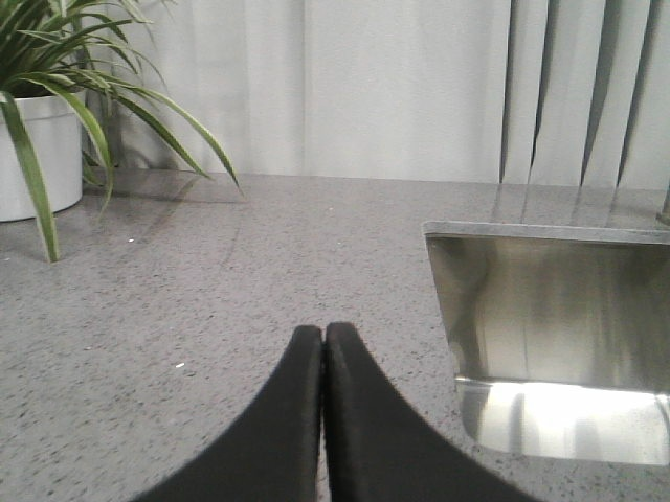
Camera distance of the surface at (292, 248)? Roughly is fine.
509 millimetres.
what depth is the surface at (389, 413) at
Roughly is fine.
80 millimetres.
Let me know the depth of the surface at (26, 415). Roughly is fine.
281 millimetres.
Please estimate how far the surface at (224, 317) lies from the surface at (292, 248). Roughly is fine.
141 millimetres.
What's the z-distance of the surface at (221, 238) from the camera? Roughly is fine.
529 millimetres.
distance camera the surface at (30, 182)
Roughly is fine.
455 millimetres.
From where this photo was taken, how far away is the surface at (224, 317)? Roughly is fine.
382 millimetres.
